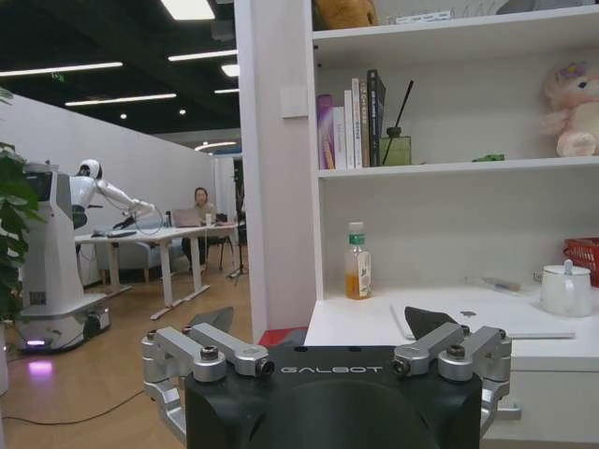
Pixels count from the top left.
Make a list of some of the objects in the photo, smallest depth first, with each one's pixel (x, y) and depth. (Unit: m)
white desk: [555, 383]; 0.610 m
white ceramic mug: [565, 289]; 0.773 m
book: [363, 92]; 0.970 m
book: [376, 89]; 0.971 m
book: [356, 108]; 0.977 m
book: [348, 108]; 0.979 m
book: [324, 102]; 0.987 m
book: [339, 123]; 0.989 m
pink plush toy: [572, 91]; 0.998 m
green potted plant: [18, 201]; 2.078 m
white desk: [163, 237]; 3.346 m
silver laptop: [186, 217]; 4.796 m

